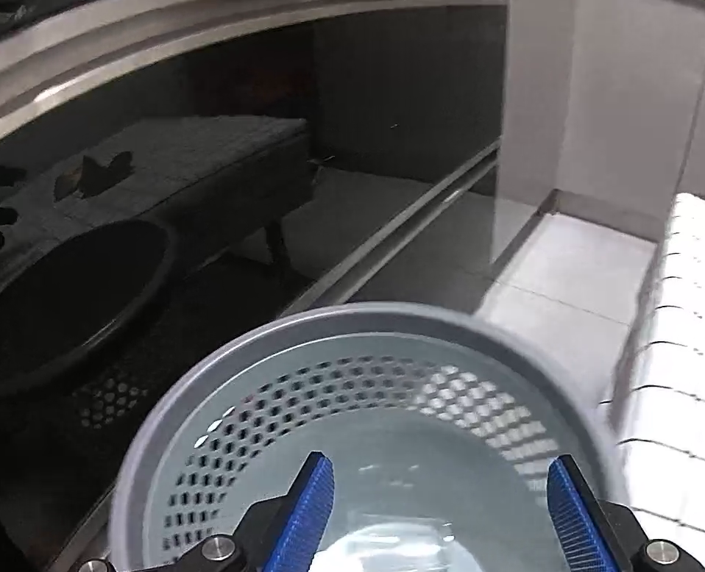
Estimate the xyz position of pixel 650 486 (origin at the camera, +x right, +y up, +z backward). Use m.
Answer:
(0.156, -0.105, -0.183)

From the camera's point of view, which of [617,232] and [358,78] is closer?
[358,78]

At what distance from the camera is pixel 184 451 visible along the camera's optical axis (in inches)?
10.00

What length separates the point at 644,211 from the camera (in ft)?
3.51

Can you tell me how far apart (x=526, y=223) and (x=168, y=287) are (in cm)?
95.7

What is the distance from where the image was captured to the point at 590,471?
7.36 inches

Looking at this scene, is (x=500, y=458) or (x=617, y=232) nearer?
(x=500, y=458)

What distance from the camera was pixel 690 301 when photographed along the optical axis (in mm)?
294

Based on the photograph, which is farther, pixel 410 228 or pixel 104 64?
pixel 410 228

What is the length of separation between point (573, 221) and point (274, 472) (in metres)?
1.19

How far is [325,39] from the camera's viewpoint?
349 millimetres

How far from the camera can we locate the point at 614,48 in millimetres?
891

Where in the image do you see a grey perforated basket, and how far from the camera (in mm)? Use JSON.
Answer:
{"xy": [366, 362], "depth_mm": 313}

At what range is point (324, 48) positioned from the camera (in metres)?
0.35

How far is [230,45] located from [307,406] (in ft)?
0.88

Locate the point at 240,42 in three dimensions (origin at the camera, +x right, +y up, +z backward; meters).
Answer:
(-0.088, 0.176, -0.286)

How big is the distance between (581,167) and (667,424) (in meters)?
1.11

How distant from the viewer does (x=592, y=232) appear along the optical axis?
1.17 metres
